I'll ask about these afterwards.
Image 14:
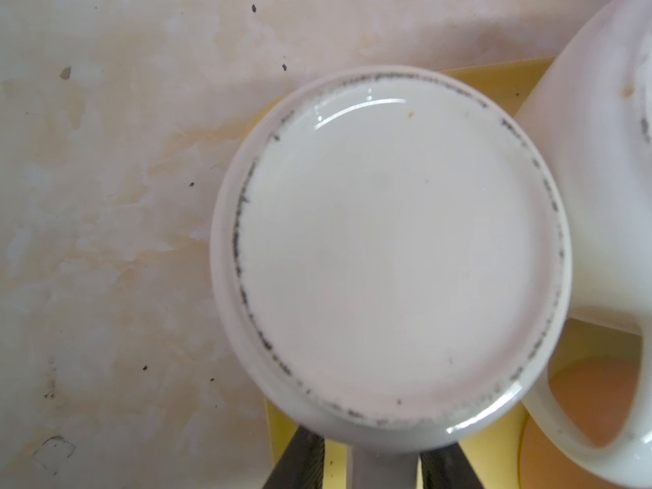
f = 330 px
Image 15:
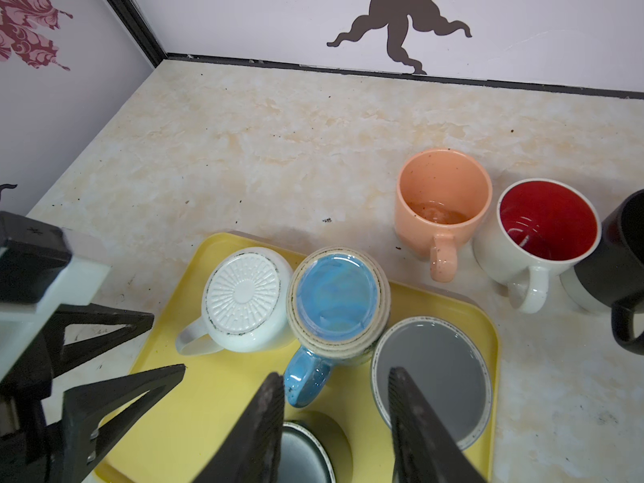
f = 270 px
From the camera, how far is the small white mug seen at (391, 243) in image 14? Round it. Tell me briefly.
Estimated at 0.07 m.

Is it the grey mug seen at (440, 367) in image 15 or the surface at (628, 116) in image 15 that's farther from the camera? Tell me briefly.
The surface at (628, 116) in image 15 is farther.

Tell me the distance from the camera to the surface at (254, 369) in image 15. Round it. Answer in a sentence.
The camera is 0.31 m from the surface at (254, 369) in image 15.

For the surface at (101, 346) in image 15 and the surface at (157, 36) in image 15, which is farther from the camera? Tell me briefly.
That would be the surface at (157, 36) in image 15.

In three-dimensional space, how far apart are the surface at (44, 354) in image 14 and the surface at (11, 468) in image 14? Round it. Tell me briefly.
Straight line: 0.04 m.

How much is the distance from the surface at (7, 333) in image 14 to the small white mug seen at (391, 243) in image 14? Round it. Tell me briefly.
They're about 0.17 m apart.

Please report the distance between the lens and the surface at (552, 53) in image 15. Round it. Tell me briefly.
Estimated at 0.39 m.

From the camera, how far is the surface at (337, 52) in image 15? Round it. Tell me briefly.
It's 0.51 m away.

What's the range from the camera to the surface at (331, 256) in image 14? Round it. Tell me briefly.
Around 0.07 m.

